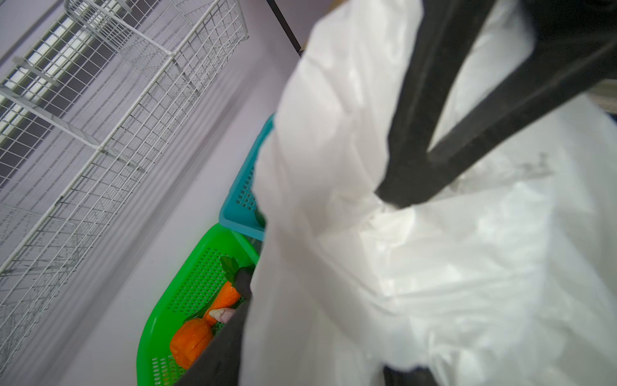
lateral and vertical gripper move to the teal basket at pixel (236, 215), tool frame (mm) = 145 left, then 146 down
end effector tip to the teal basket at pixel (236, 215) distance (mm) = 366
